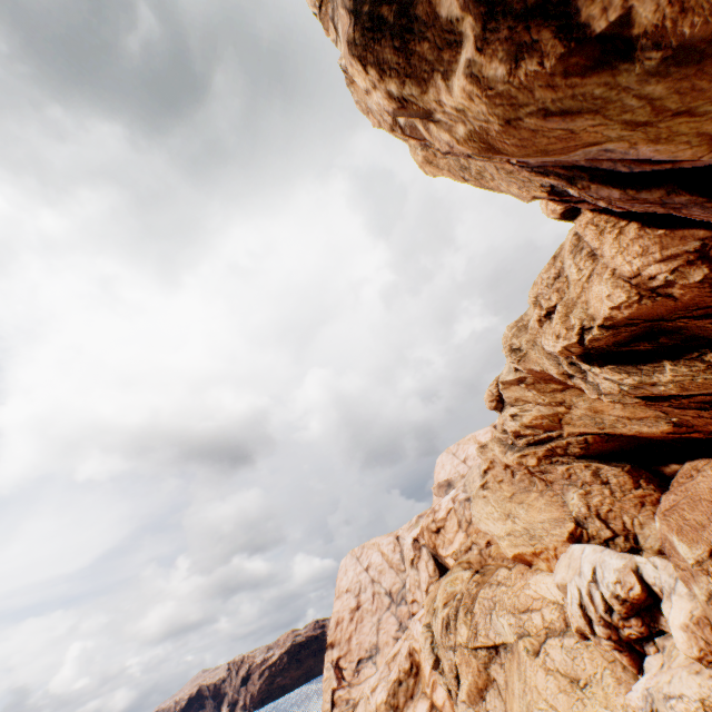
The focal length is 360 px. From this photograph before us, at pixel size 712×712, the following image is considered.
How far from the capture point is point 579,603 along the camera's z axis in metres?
32.6

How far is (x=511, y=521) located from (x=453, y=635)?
1667 centimetres

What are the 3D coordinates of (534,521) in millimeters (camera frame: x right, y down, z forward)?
(21646, 20027, 43156)

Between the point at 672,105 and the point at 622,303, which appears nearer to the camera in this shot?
the point at 672,105

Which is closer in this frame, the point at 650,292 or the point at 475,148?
the point at 475,148

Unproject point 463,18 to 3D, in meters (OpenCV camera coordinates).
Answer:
(1.53, -4.81, 5.07)

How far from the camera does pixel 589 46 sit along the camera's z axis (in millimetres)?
4098

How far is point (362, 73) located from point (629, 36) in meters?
4.31

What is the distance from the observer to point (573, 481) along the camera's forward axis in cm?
3659

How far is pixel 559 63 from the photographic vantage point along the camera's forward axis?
4.28 m

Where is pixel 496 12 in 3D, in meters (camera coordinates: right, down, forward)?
(1.85, -4.52, 4.69)

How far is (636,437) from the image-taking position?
3338 cm

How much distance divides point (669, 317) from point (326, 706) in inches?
3721

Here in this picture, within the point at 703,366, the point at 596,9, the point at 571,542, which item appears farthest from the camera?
the point at 571,542

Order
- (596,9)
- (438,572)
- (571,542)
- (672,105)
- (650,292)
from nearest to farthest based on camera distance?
(596,9) < (672,105) < (650,292) < (571,542) < (438,572)

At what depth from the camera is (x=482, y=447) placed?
49.6 meters

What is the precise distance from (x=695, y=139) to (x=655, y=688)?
1380 inches

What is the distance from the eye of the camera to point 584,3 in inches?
161

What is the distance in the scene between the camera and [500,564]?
52.5 meters

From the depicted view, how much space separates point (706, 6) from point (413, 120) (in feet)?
15.3

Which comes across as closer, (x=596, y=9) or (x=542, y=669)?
(x=596, y=9)

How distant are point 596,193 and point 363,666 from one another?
102387 millimetres

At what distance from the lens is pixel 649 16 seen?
375 cm
